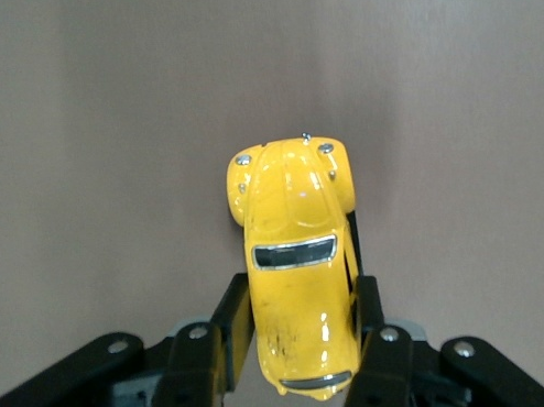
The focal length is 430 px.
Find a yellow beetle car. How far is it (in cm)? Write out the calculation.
Position in the image: (290, 186)
Opposite edges: (249, 279), (358, 258)
Span in the image = √((358 − 249)² + (279 − 258)²) = 111 px
Real span ≈ 4.0 cm
Depth = focal length × real span ÷ span in the image = 430 × 4.0 ÷ 111 = 15.5 cm
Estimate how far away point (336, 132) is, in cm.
17.9
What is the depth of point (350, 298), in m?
0.15
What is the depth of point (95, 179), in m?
0.18
